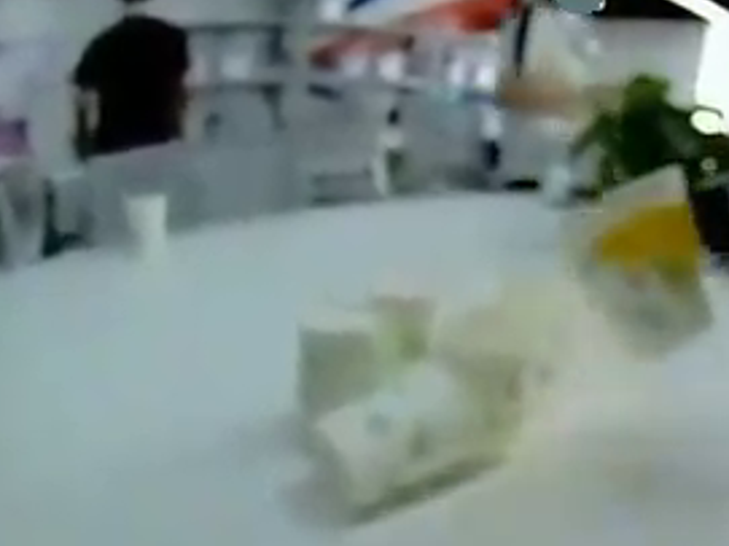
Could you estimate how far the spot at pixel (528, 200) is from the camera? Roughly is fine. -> Around 1356 mm.
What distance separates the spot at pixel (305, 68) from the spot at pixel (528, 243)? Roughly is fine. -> Around 4650 mm.
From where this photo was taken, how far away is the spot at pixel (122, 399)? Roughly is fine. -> Around 445 mm.
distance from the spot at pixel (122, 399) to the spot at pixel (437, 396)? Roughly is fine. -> Around 281 mm.
